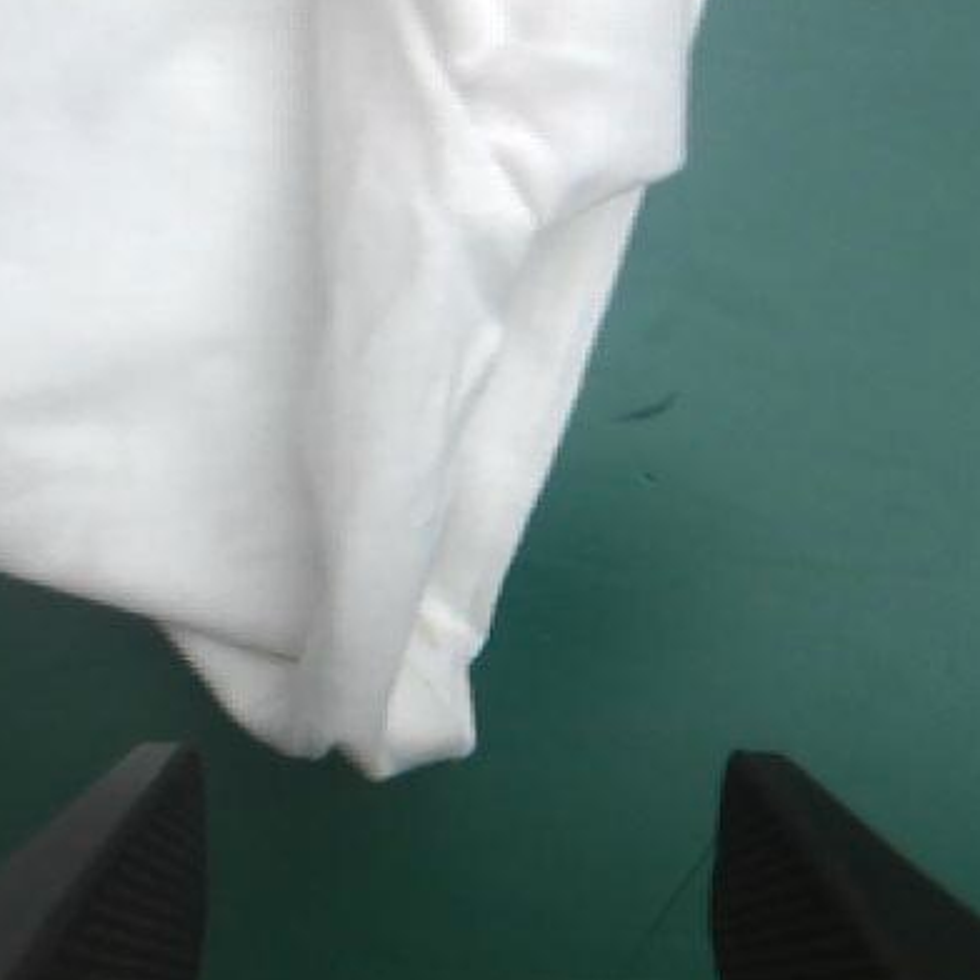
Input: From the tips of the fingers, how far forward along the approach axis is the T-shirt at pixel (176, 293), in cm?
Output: 5.8cm
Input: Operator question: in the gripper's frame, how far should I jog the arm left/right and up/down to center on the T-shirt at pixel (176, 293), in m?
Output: Left: 0.037m / up: 0.043m
